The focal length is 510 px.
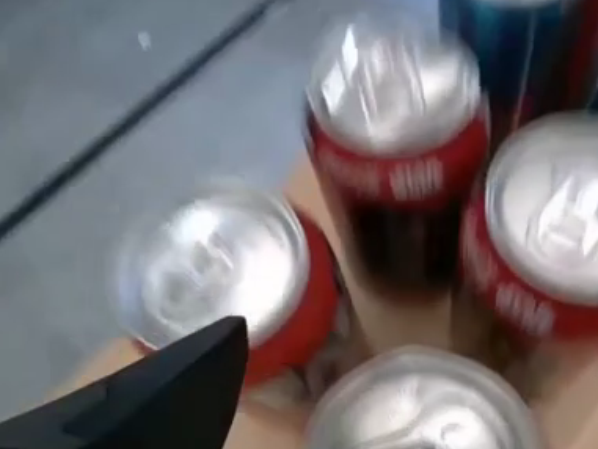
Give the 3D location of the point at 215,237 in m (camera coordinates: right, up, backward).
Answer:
(-0.023, -0.004, -0.150)

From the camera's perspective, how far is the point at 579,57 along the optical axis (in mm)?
182

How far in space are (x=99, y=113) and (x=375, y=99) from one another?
1.84 m

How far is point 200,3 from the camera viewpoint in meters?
2.01

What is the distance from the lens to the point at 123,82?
1.88 metres

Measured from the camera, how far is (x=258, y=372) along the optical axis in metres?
0.15

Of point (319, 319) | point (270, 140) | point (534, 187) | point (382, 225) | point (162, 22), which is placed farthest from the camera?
point (162, 22)

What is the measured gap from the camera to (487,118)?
0.521ft

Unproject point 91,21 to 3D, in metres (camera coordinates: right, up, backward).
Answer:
(-0.772, 0.768, -2.091)

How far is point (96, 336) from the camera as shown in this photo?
1.40m

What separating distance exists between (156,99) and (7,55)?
0.71 meters

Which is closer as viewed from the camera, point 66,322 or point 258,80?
point 66,322

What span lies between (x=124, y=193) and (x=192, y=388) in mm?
1621

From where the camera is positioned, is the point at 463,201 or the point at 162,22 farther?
the point at 162,22

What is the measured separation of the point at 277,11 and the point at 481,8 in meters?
1.86

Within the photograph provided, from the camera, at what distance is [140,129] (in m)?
1.75

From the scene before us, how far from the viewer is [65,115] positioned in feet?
6.11

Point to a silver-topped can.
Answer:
[421, 448]
